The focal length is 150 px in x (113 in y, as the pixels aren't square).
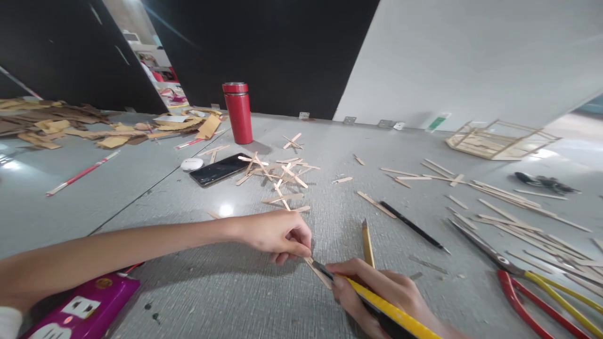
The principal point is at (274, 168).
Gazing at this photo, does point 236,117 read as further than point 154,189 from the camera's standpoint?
Yes

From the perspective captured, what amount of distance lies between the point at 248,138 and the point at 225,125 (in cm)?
21.4

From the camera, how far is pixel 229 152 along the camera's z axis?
48.0cm

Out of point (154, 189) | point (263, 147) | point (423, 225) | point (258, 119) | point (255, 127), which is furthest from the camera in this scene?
point (258, 119)

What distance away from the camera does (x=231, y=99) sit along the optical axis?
0.41 m

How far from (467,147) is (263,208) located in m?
0.75

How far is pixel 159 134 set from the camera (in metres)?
0.56

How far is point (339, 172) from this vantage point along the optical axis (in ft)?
1.36

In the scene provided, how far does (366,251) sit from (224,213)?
0.849 ft

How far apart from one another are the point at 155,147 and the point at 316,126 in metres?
0.64

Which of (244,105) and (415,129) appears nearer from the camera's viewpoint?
(244,105)

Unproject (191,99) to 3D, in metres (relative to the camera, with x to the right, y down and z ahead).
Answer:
(-0.441, -0.487, 0.813)

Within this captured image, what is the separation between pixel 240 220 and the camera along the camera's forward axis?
20.6 cm

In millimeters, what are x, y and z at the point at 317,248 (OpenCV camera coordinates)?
(71, 174, 251)

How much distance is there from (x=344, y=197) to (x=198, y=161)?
1.276ft

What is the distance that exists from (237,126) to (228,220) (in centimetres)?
38.6

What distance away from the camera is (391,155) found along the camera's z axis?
19.70 inches

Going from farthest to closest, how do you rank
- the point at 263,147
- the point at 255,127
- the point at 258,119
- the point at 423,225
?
1. the point at 258,119
2. the point at 255,127
3. the point at 263,147
4. the point at 423,225

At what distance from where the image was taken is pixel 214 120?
2.081 feet

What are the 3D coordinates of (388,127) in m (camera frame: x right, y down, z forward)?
(0.541, -0.257, 0.720)

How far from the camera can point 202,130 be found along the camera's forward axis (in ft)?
1.85

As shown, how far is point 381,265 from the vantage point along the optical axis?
0.23 metres
